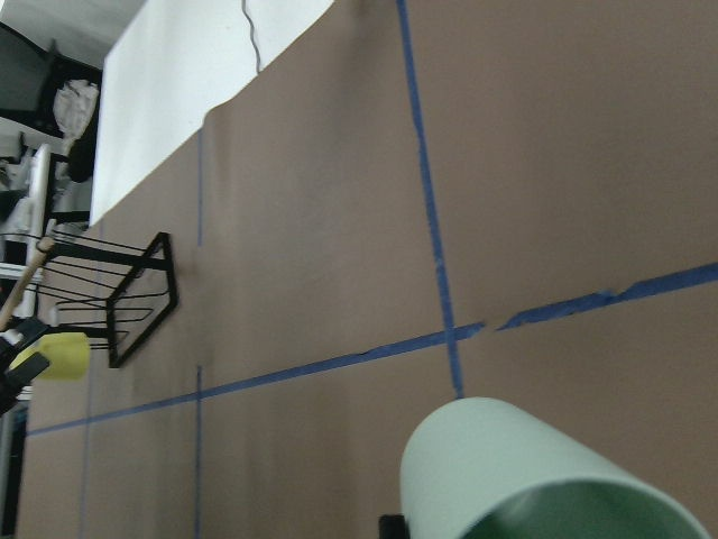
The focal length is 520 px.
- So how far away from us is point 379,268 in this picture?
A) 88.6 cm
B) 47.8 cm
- B) 47.8 cm
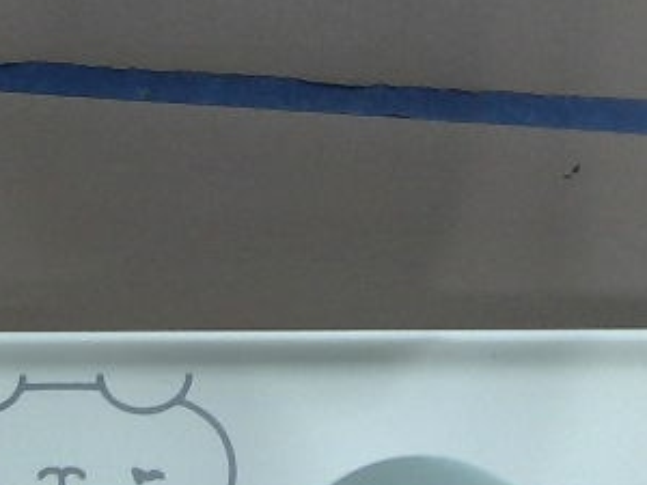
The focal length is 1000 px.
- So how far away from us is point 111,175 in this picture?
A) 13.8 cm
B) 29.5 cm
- B) 29.5 cm
